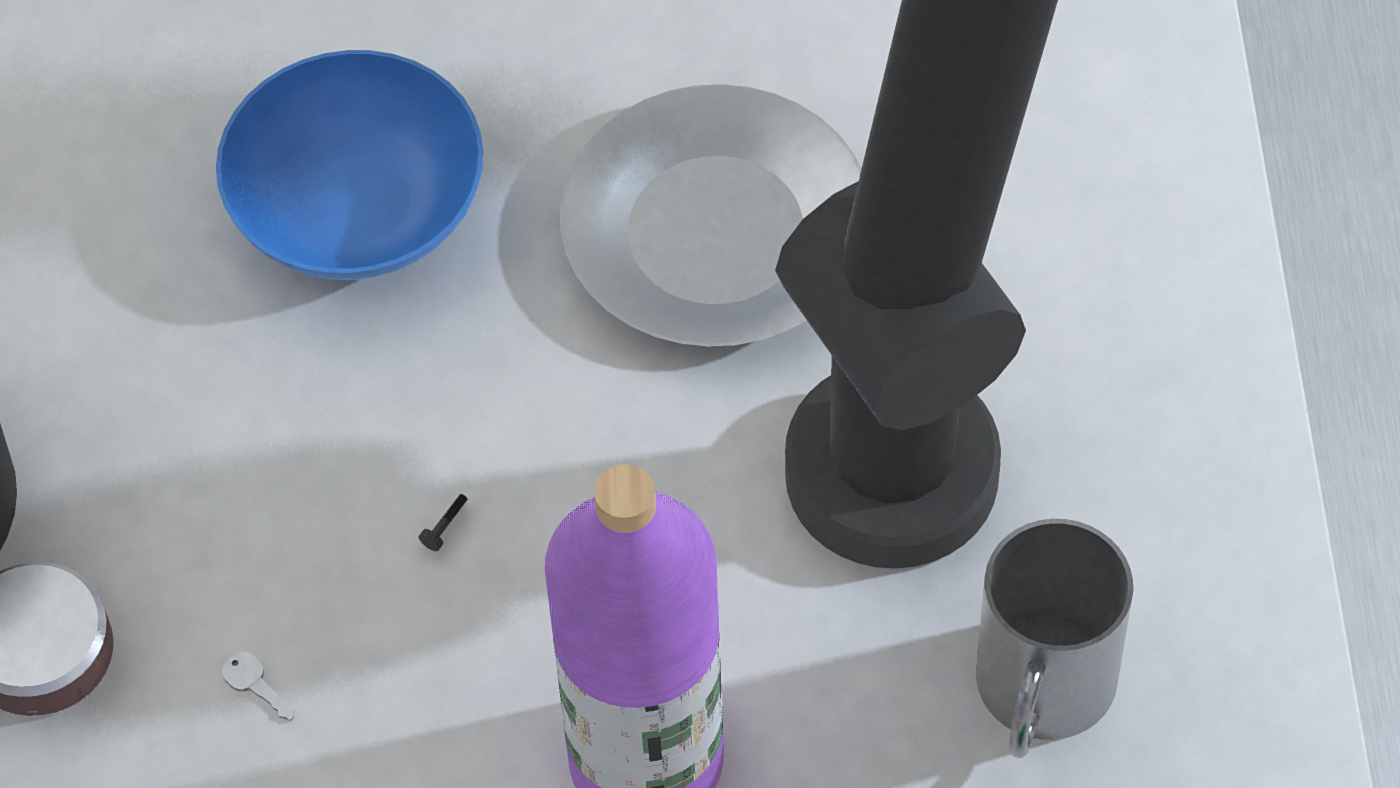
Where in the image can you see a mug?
(1058,607)

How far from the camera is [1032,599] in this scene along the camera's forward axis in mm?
2143

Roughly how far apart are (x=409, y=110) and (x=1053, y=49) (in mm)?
405

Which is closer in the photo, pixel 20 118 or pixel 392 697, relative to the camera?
pixel 392 697

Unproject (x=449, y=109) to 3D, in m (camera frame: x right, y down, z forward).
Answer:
(-0.153, -0.174, 2.308)

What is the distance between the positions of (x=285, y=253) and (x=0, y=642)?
0.305 m

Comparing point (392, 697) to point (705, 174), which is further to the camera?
point (705, 174)

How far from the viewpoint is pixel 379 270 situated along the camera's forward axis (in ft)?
7.345

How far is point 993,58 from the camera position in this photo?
1.817 meters

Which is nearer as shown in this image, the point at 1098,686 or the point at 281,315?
the point at 1098,686

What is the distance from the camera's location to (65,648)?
6.981ft

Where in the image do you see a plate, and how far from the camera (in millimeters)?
(699, 210), 2303 millimeters

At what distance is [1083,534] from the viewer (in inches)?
81.48

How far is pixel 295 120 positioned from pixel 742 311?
307mm

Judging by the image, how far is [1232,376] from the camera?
224.1 centimetres

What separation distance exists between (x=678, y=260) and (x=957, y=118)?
1.498 ft

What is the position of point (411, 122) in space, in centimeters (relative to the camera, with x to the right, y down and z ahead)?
(-17.8, -16.8, 232.7)

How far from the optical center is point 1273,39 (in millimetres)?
3174

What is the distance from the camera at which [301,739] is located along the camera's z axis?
2.135 metres
